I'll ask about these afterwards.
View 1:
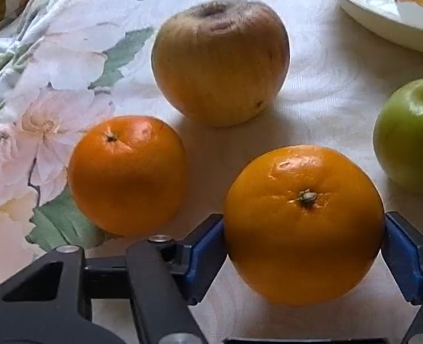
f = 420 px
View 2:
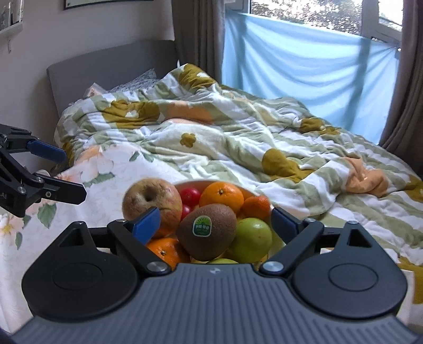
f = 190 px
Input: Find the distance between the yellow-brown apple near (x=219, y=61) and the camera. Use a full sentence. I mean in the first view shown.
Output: Relative to the camera, the yellow-brown apple near (x=219, y=61) sits at a depth of 190 mm.
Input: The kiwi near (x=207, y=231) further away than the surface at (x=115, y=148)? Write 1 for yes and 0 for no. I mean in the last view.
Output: 0
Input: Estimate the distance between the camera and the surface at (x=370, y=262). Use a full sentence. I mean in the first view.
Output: Measured from the camera, the surface at (x=370, y=262) is 131 mm away.
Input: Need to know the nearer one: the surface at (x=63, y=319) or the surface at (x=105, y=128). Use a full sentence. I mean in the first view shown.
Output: Of the two, the surface at (x=63, y=319) and the surface at (x=105, y=128), the one nearest the camera is the surface at (x=63, y=319).
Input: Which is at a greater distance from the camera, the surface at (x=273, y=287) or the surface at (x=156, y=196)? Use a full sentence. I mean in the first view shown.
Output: Comparing how far the surface at (x=273, y=287) and the surface at (x=156, y=196) are from the camera, the farther is the surface at (x=156, y=196).
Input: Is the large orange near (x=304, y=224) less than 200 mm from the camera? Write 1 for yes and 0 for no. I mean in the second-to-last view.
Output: 1
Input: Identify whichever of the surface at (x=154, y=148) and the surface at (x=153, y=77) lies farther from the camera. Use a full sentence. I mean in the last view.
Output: Between the surface at (x=153, y=77) and the surface at (x=154, y=148), the one that lies farther from the camera is the surface at (x=153, y=77).
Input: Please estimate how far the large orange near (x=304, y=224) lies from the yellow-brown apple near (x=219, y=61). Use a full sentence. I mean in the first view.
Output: Going straight from the large orange near (x=304, y=224) to the yellow-brown apple near (x=219, y=61) covers 94 mm.
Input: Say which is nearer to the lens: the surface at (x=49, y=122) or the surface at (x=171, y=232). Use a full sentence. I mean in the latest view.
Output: Out of the surface at (x=49, y=122) and the surface at (x=171, y=232), closest to the camera is the surface at (x=171, y=232).
